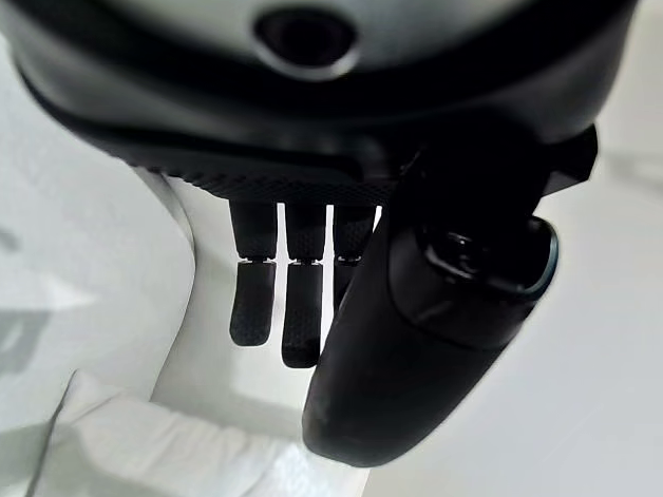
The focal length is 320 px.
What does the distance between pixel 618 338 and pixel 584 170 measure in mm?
665

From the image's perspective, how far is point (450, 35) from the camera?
46 millimetres

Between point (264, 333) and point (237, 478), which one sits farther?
point (237, 478)

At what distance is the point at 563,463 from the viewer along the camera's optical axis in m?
0.498

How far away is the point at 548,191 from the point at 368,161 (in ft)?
0.115

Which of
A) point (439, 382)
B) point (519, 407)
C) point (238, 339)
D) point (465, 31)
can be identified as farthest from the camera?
point (519, 407)

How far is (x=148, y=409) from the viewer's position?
0.413m

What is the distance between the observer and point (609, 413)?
0.498 m

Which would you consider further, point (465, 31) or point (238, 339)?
point (238, 339)

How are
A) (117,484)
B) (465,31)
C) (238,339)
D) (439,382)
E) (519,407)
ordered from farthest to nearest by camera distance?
1. (519,407)
2. (117,484)
3. (238,339)
4. (439,382)
5. (465,31)

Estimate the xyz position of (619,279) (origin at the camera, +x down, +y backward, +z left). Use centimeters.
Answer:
(5.5, -54.7, -51.3)

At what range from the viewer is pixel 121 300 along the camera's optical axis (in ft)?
1.388

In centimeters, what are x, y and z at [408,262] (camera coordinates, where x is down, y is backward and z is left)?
(0.3, -6.4, -1.6)

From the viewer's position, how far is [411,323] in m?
0.066

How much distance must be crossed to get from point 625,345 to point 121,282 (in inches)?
30.85

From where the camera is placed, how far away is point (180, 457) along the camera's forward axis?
0.397 m

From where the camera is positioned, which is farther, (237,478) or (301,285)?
(237,478)

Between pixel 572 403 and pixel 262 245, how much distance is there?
635 millimetres

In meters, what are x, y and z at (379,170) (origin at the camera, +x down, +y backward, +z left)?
(-0.017, -0.071, -0.011)

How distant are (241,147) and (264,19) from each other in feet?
0.079

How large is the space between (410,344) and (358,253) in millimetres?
73

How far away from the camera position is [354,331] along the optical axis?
77 millimetres

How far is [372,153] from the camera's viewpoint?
6.5 cm
